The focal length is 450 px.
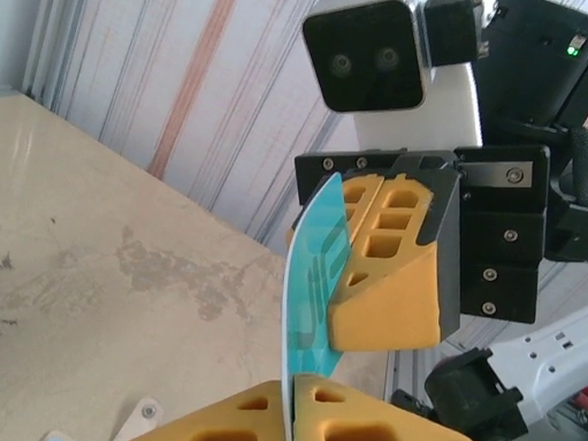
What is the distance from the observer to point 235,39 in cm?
69.2

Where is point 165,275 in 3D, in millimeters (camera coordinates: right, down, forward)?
(-157, 67, 541)

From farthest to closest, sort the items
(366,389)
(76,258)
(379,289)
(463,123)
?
1. (366,389)
2. (76,258)
3. (463,123)
4. (379,289)

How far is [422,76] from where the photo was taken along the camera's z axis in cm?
16.4

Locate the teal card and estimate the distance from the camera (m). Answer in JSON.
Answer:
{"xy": [307, 287], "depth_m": 0.108}

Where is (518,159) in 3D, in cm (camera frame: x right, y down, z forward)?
(8.3, -2.3, 16.8)

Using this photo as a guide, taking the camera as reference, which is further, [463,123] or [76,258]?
[76,258]

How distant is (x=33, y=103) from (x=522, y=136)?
75.4 centimetres

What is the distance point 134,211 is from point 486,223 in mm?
534

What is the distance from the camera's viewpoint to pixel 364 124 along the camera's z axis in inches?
7.70

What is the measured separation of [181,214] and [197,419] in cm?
61.8

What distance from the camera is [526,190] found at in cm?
16.8

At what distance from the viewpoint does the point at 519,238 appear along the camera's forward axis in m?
0.170

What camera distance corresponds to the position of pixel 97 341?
417mm

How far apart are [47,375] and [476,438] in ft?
1.239

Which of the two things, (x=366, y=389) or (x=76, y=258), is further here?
(x=366, y=389)

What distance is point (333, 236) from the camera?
0.409 ft

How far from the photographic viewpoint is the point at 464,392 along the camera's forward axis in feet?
1.361
